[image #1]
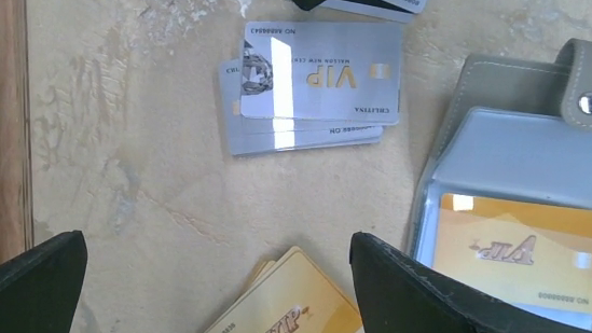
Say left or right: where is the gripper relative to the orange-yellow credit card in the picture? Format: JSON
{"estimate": "left"}
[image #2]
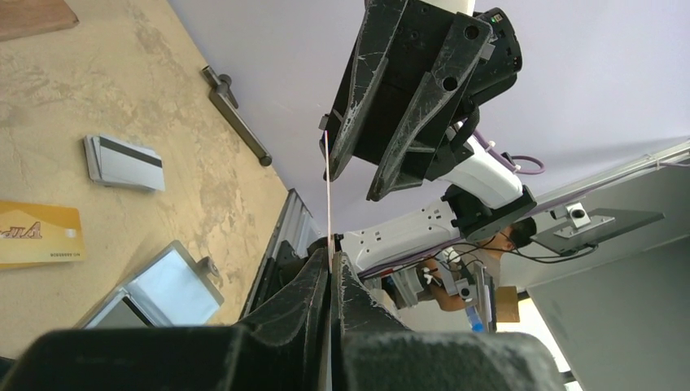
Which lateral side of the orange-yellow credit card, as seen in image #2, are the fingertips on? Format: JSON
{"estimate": "right"}
